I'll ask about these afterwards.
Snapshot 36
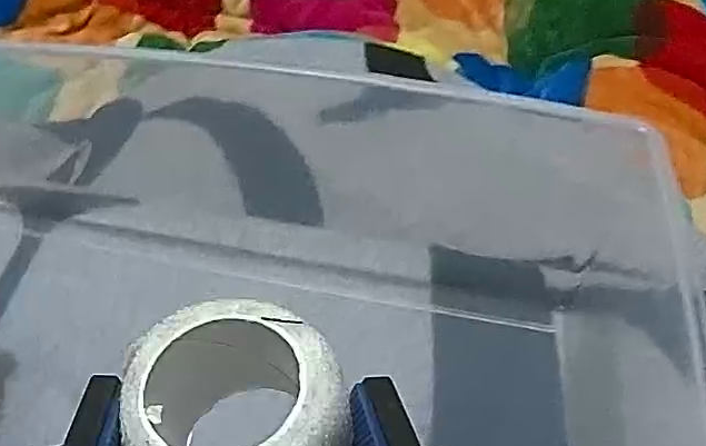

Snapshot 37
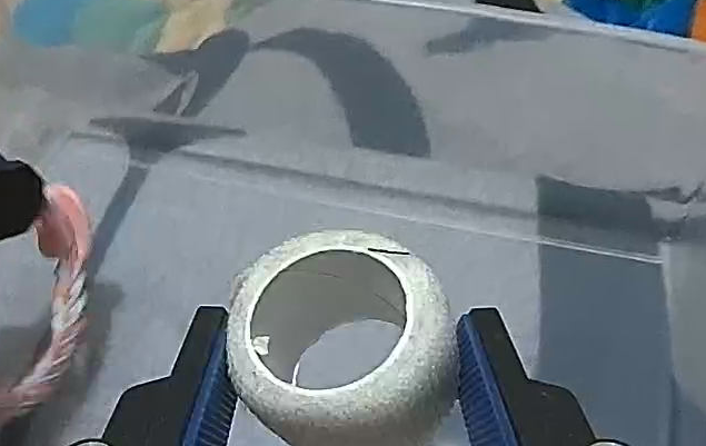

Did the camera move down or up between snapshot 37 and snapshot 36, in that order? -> Up
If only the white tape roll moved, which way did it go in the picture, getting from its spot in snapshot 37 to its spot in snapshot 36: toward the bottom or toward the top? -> Toward the bottom
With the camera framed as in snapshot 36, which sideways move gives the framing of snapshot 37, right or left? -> Left
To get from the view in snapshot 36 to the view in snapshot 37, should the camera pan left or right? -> Left
